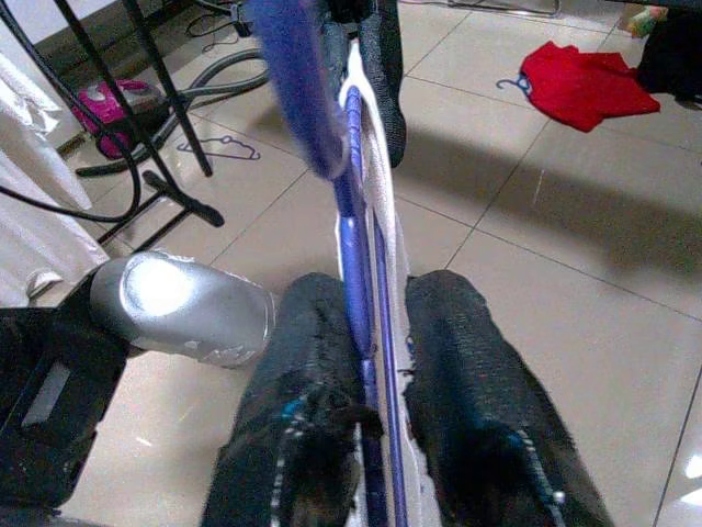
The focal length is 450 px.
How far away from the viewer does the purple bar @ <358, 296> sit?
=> The camera is 7.7 cm from the purple bar @ <358, 296>.
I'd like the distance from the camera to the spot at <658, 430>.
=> Roughly 80.6 cm.
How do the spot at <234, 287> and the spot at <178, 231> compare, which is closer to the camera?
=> Looks like the spot at <234, 287>.
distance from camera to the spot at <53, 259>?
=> It's about 122.0 cm away.
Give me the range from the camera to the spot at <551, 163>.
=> It's 123.0 cm away.
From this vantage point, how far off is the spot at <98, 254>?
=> Looks like 127.2 cm.
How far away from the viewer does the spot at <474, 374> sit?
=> The depth is 6.3 cm.
